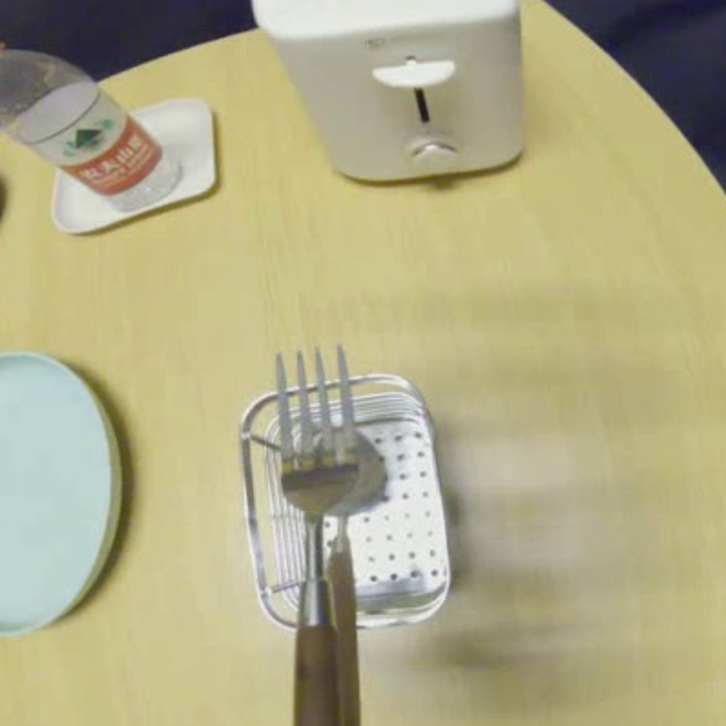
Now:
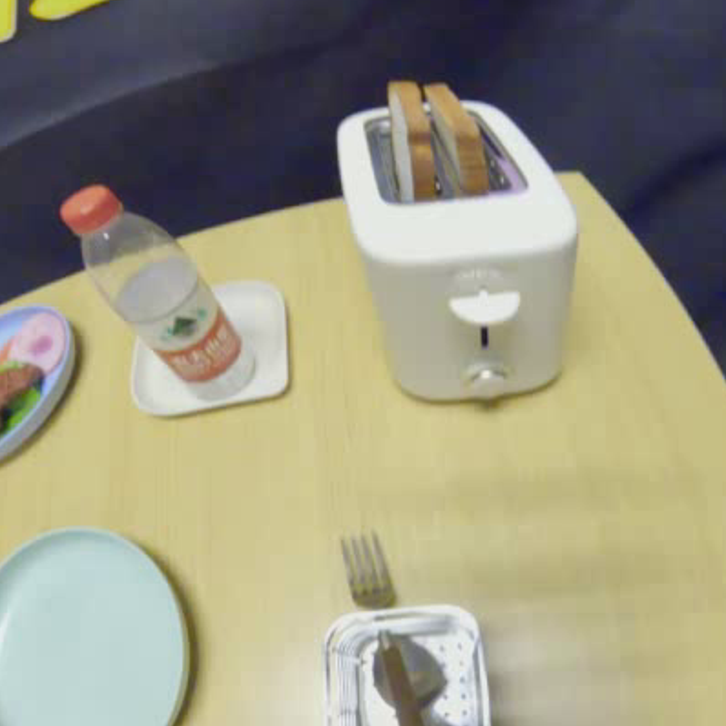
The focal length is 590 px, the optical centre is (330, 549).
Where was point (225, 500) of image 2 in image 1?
[152, 305]
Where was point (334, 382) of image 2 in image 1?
[267, 176]
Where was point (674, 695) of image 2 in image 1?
[670, 501]
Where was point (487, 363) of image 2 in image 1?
[432, 139]
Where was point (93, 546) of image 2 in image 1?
[18, 370]
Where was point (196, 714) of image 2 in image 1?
[134, 537]
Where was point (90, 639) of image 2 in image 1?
[22, 472]
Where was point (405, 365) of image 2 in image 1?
[339, 148]
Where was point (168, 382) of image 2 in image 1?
[88, 199]
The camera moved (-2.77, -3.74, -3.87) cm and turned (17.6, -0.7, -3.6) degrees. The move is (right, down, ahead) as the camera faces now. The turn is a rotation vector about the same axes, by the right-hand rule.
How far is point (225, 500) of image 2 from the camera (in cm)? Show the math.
In image 1: (152, 305)
Lens distortion: too large to triangulate
Estimated depth ≈ 42.4 cm
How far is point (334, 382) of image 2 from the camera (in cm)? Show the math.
In image 1: (267, 176)
Lens distortion: too large to triangulate
Estimated depth ≈ 44.0 cm
